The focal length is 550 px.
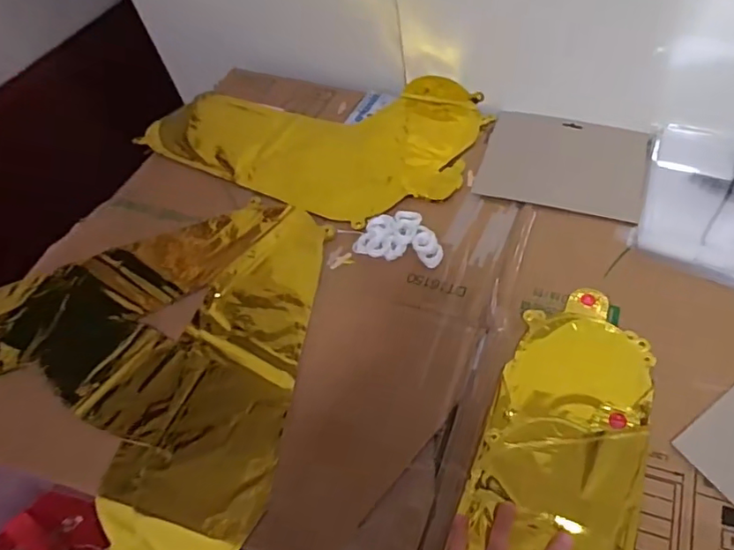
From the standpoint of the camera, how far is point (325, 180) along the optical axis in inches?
28.05

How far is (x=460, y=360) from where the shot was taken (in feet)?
1.69

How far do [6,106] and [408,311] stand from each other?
28.03 inches

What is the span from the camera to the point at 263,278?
60.5 centimetres

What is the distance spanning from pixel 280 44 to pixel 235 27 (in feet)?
0.29

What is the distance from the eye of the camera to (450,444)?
472 mm

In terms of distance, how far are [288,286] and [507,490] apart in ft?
0.98

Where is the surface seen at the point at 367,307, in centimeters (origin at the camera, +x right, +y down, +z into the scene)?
(0.4, 3.4, 56.7)

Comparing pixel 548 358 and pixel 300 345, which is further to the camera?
pixel 300 345

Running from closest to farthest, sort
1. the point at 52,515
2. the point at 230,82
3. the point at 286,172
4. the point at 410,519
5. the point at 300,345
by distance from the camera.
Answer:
the point at 410,519 < the point at 300,345 < the point at 286,172 < the point at 230,82 < the point at 52,515

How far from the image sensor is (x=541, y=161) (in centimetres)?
74.3

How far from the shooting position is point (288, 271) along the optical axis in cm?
60.6

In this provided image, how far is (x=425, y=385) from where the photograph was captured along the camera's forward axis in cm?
50.8

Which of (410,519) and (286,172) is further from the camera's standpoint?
(286,172)

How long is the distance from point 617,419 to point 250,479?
31.6 cm

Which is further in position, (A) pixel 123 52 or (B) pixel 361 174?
(A) pixel 123 52

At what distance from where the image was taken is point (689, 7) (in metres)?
0.58

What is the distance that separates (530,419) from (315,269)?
275 mm

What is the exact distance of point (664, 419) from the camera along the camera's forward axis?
44.5 centimetres

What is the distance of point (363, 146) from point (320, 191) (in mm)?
102

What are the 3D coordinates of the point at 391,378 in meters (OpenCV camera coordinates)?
(0.025, 0.098, 0.517)

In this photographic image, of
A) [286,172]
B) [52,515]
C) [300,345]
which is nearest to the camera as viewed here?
[300,345]

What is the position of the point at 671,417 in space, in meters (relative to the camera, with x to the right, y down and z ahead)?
(0.270, 0.127, 0.444)
